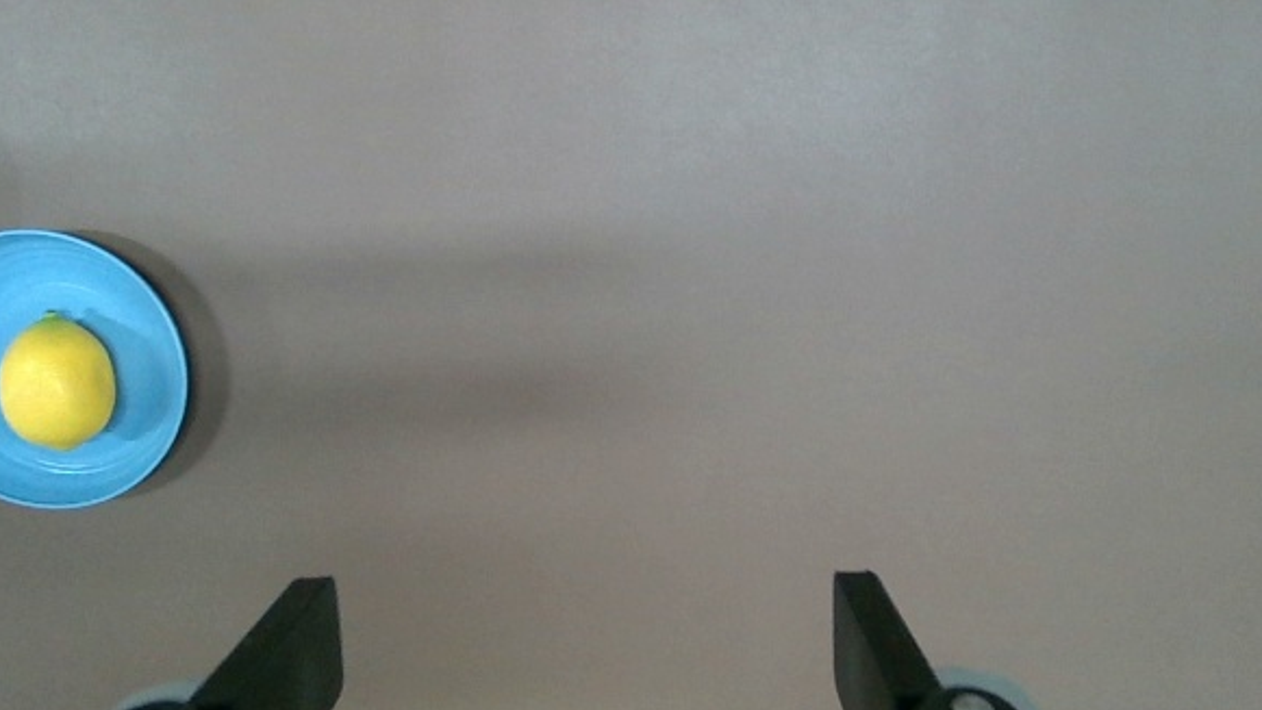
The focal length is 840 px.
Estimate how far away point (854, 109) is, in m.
0.568
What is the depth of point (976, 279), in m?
0.585
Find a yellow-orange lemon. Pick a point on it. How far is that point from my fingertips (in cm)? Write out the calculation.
Where the fingertips would meet: pixel (588, 585), depth: about 16.4 cm
Yellow-orange lemon: pixel (55, 381), depth: about 54.0 cm
Forward = object depth - fingertip depth = 54.0 - 16.4 = 37.6 cm
Right of the fingertips: about -37.1 cm
Down from the fingertips: about 0.6 cm
Distance = sqrt(forward^2 + right^2 + down^2) = sqrt(37.6^2 + (-37.1)^2 + 0.6^2) = 52.8 cm
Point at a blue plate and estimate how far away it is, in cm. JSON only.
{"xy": [144, 324], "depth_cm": 57.8}
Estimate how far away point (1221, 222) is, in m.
0.578
